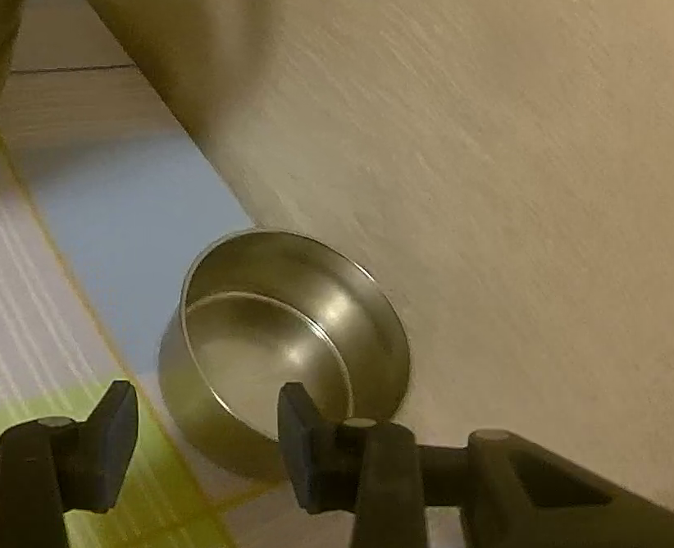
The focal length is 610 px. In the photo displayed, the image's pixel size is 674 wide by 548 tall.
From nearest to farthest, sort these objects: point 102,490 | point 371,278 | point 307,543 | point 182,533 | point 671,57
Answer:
point 102,490 < point 671,57 < point 182,533 < point 307,543 < point 371,278

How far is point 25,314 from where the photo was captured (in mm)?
254

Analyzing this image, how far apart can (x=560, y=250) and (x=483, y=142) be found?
0.199ft

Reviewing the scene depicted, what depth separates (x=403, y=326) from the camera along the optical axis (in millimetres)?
299

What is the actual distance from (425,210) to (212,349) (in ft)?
0.42

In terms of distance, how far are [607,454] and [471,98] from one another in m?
0.18

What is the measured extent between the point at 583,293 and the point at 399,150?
0.12 m

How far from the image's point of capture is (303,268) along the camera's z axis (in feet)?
1.01

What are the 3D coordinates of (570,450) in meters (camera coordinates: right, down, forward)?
(0.119, 0.087, 0.281)

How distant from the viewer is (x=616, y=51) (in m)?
0.22

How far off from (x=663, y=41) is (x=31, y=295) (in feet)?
0.98

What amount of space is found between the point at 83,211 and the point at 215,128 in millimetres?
118

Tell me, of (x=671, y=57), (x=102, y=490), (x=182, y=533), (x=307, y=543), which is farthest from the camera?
(x=307, y=543)

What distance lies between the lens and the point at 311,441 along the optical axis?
0.369ft

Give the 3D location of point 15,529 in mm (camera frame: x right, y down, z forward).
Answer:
(-38, 32, 63)

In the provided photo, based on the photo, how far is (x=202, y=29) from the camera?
1.229 feet

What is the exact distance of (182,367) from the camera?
24.5cm

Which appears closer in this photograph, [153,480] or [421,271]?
[153,480]

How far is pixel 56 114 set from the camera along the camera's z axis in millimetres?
342

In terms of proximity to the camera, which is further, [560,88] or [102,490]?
[560,88]

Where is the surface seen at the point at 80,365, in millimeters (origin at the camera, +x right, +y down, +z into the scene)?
(-113, 42, 255)

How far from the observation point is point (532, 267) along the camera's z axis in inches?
10.81

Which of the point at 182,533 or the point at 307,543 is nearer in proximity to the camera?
the point at 182,533
